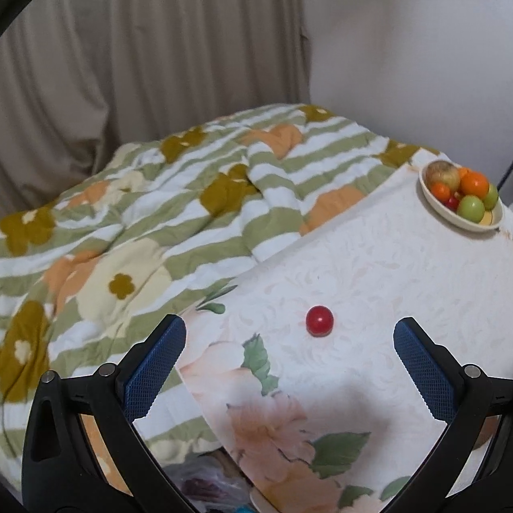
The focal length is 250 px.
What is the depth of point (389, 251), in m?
0.340
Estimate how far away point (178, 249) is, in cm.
57.7
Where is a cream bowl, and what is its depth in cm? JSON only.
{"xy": [429, 196], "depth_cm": 37.9}
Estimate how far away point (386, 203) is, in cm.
40.8
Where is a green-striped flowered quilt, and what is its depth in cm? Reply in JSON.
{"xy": [132, 225], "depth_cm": 64.4}
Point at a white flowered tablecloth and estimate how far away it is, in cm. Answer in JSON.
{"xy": [393, 290], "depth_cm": 30.0}
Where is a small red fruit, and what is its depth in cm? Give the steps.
Position in the image: (320, 320)
Opposite edges: (319, 305), (319, 337)
Apparent size = 337 - 305 = 32 px
Physical size ≈ 3.5 cm
Distance from the camera = focal length · physical size / apparent size = 250 · 3.5 / 32 = 27.3 cm
